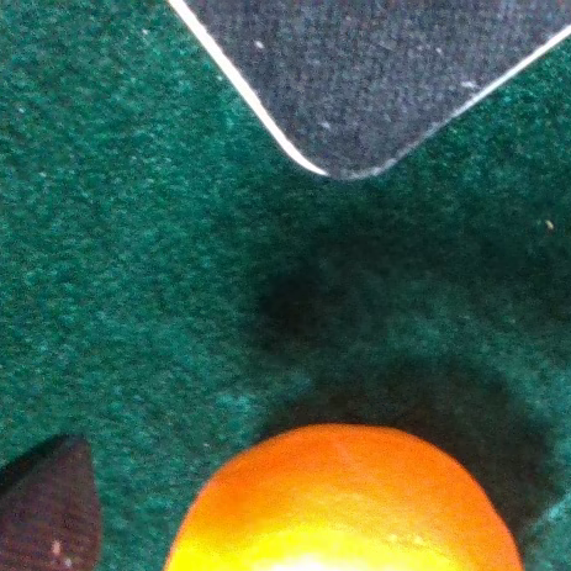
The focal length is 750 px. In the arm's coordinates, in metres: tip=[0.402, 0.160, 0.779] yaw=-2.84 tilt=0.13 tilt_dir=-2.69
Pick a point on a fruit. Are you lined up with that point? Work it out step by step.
Fruit: at (342, 512)
Spot straight below the gripper: (360, 349)
Offset right in the picture ≈ -0.008 m
Offset up in the picture ≈ -0.010 m
Picture right, in the arm's axes = (cos(yaw), sin(yaw)) = (cos(-2.84), sin(-2.84)) = (-0.955, -0.297)
Picture up, in the arm's axes = (-sin(yaw), cos(yaw)) = (0.297, -0.955)
Move = offset right · picture right + offset up · picture up = -0.008 · (-0.955, -0.297) + (-0.010) · (0.297, -0.955) = (0.005, 0.012) m
Target = tip + move = (0.402, 0.160) + (0.005, 0.012) = (0.407, 0.172) m
Length of the move = √(0.005² + 0.012²) = 0.013 m
Lined up (within 0.02 m)? 0.013 < 0.02, so yes
